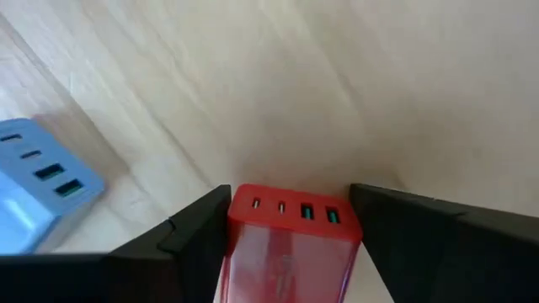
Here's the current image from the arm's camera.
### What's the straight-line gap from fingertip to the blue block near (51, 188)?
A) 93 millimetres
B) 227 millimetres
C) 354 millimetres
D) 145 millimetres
A)

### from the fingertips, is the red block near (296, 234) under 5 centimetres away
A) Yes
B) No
A)

